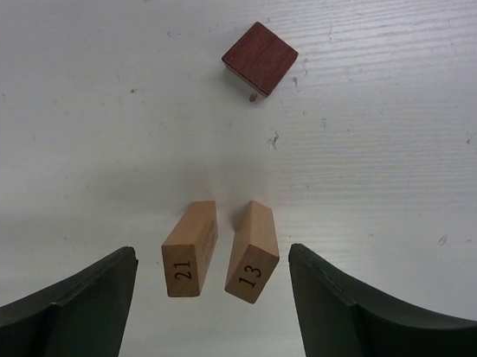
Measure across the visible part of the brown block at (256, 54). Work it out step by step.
True span ~ 2.9 cm
Edges: (238, 40), (283, 76)
Apparent span = sqrt((283 - 238)**2 + (76 - 40)**2) = 58 px
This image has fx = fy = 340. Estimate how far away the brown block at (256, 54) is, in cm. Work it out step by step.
Depth = focal length * true span / apparent span = 340 * 2.9 / 58 = 17.0 cm
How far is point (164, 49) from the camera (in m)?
0.192
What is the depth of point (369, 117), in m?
0.192
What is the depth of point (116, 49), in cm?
19.4
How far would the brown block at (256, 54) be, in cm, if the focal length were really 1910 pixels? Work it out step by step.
Depth = focal length * true span / apparent span = 1910 * 2.9 / 58 = 95.5 cm
